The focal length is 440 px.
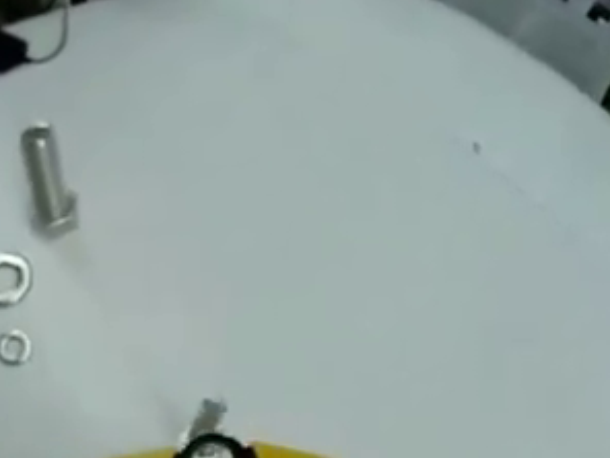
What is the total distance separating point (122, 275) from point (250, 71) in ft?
0.885

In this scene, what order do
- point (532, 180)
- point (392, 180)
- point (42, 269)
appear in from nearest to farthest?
point (42, 269) → point (392, 180) → point (532, 180)

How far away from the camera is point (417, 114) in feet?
1.455

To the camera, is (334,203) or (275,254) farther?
(334,203)

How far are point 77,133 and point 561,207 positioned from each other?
18.42 inches

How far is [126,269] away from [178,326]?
47 millimetres

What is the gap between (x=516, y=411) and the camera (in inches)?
9.28

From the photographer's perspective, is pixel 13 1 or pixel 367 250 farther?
pixel 13 1

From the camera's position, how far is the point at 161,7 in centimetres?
50.4

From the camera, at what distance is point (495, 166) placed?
1.380 ft

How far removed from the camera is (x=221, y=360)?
0.210 meters

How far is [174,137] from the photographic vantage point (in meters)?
0.319

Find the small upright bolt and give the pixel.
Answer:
(200,419)

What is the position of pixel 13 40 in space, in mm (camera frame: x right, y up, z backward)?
(-283, 203, -344)

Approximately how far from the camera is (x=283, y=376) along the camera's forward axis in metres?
0.214

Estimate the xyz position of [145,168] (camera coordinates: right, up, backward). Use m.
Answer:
(-0.110, 0.044, -0.288)

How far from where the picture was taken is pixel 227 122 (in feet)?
1.138

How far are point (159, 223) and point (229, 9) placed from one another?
15.93 inches
